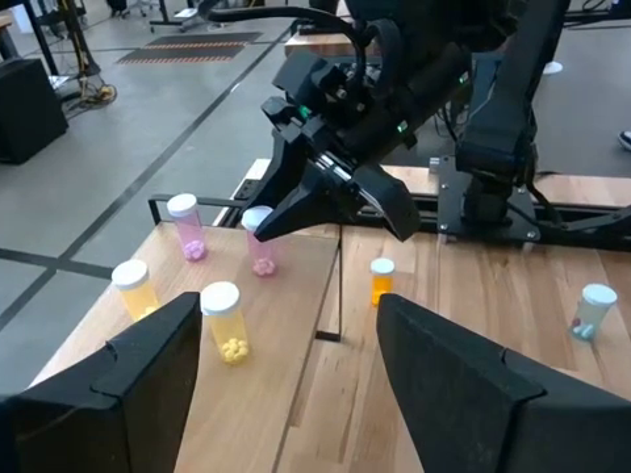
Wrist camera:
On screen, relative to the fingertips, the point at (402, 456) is lower.
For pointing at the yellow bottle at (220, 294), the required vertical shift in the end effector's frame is down.
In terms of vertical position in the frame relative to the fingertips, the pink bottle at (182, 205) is further up.
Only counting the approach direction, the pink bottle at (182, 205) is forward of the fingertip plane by 265 millimeters.
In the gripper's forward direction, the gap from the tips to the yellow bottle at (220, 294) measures 154 millimeters.
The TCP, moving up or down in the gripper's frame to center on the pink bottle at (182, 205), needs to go 44 millimeters down.
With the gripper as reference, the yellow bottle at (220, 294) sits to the left.
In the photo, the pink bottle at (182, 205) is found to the left of the gripper.
